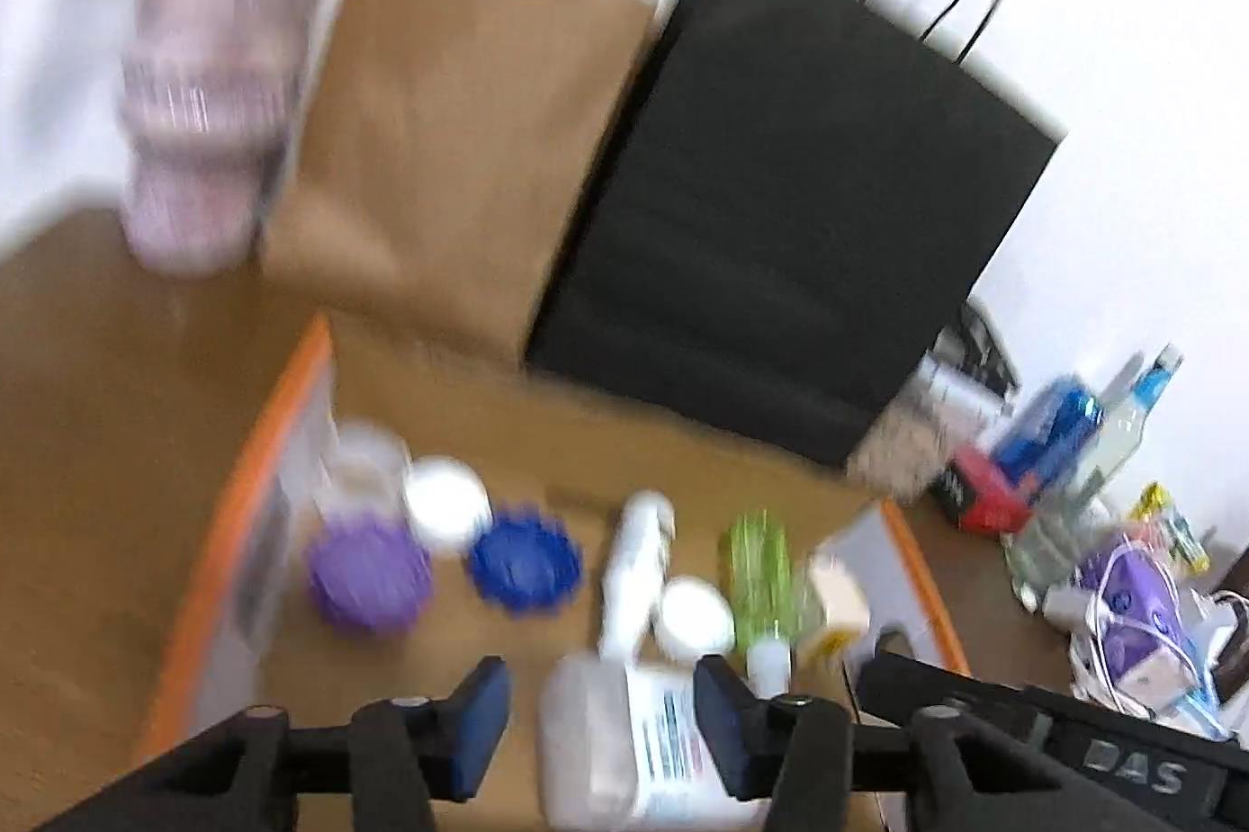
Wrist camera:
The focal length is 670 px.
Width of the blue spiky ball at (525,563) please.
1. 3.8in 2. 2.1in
2
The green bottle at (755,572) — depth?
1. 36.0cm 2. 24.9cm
1
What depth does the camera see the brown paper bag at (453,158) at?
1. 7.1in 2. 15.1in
2
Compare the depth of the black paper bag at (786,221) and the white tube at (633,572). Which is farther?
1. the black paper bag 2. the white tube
1
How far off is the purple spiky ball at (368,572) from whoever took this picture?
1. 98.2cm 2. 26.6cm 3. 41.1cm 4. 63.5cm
2
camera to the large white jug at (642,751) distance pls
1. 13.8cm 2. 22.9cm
2
